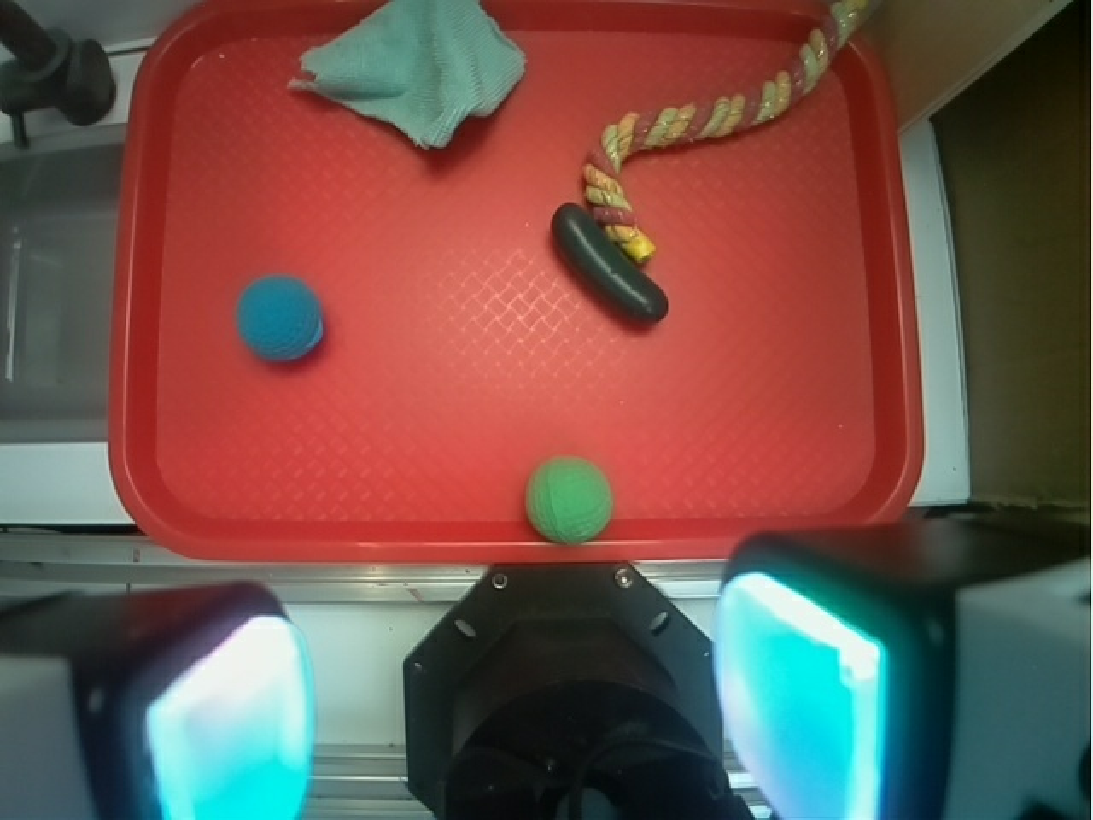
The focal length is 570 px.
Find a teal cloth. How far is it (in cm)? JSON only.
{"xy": [414, 65], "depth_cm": 27.3}
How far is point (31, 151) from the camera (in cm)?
29.7
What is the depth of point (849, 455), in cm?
28.2
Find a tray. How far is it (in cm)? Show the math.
Pixel: (446, 393)
Edges: (116, 281), (911, 281)
Apparent size = 911 − 116 = 795 px
True size ≈ 40.1 cm
Distance = focal length × true size / apparent size = 570 × 40.1 / 795 = 28.8 cm
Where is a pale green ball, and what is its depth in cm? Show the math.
Pixel: (567, 499)
Edges: (570, 456), (570, 544)
Apparent size = 544 − 456 = 88 px
True size ≈ 3.9 cm
Distance = focal length × true size / apparent size = 570 × 3.9 / 88 = 25.3 cm
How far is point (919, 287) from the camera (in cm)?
29.1
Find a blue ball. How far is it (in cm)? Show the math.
Pixel: (277, 318)
Edges: (280, 275), (280, 361)
Apparent size = 361 − 275 = 86 px
True size ≈ 3.9 cm
Distance = focal length × true size / apparent size = 570 × 3.9 / 86 = 25.8 cm
